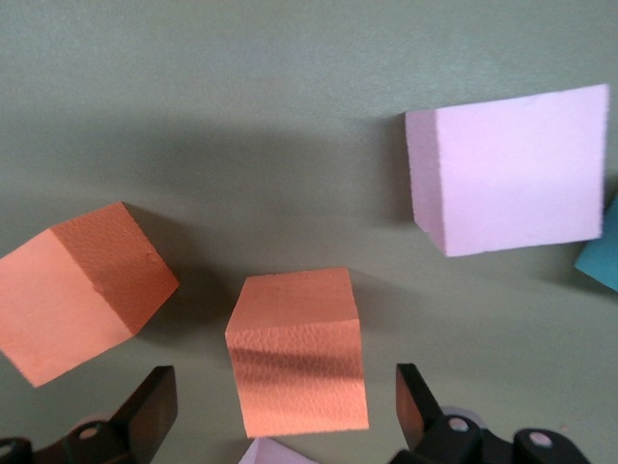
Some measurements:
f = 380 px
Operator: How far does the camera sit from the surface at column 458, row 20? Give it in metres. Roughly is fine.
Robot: The depth is 0.18 m.
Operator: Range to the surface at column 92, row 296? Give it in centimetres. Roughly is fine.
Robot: Somewhere near 16 cm.
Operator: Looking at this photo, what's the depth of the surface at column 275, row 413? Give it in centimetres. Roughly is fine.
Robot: It's roughly 17 cm from the lens.
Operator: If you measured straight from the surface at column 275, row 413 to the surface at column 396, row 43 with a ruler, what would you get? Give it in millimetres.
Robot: Roughly 187 mm.
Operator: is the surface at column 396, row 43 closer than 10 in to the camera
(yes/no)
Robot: Yes.
